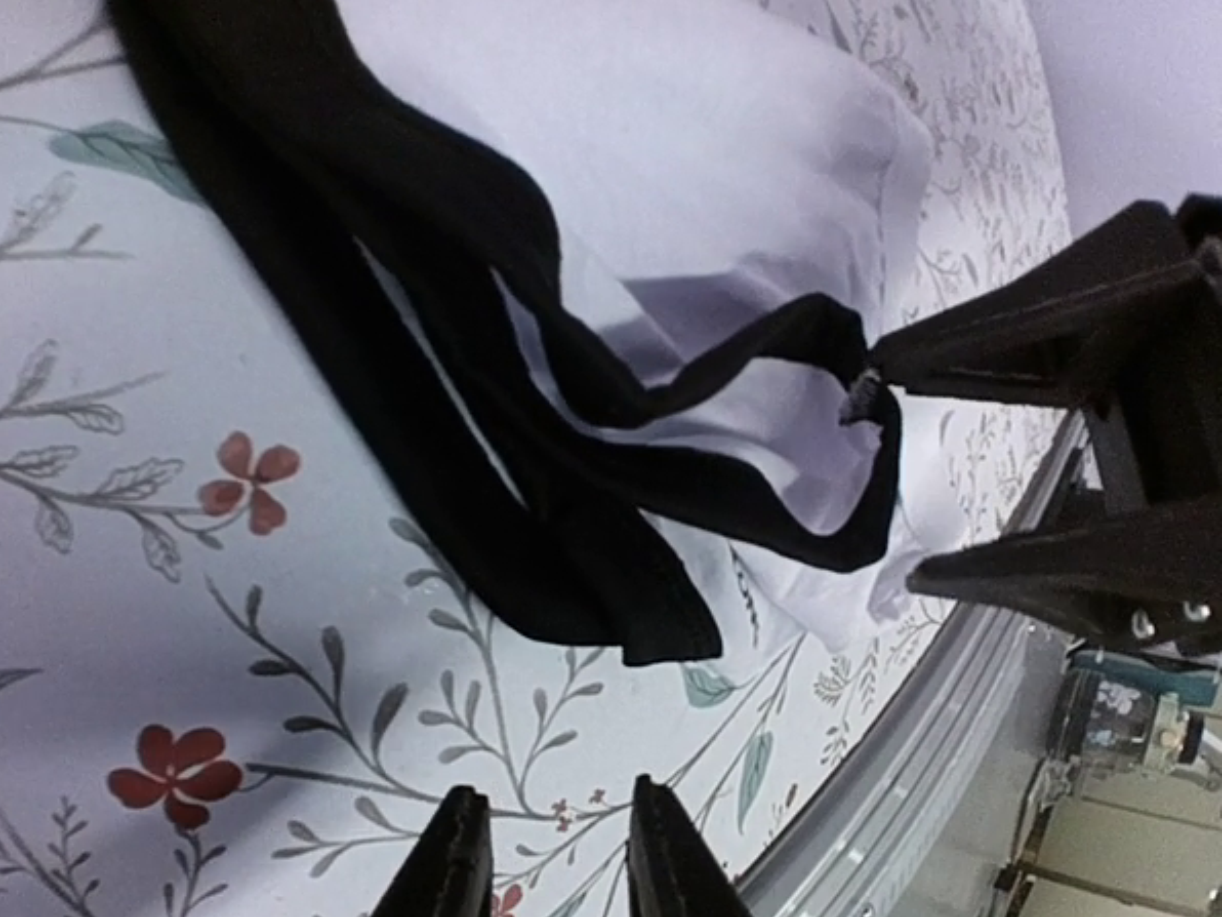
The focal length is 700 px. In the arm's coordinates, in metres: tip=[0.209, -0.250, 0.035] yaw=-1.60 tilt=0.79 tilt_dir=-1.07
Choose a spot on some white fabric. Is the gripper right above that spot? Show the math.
White fabric: at (726, 167)
Spot straight below the gripper: (446, 738)
Error right in the image ≈ 0.069 m
Error up in the image ≈ 0.113 m
Image right, in the arm's axes = (cos(yaw), sin(yaw)) = (cos(-1.60), sin(-1.60)) = (-0.029, -1.000)
Image up, in the arm's axes = (-sin(yaw), cos(yaw)) = (1.000, -0.029)
Move = error right · image right + error up · image up = 0.069 · (-0.029, -1.000) + 0.113 · (1.000, -0.029) = (0.111, -0.072) m
Goal = tip + move = (0.209, -0.250) + (0.111, -0.072) = (0.320, -0.322) m
Distance to move = √(0.111² + (-0.072)²) = 0.132 m
Lined up (within 0.02 m)? 0.132 ≥ 0.02, so no
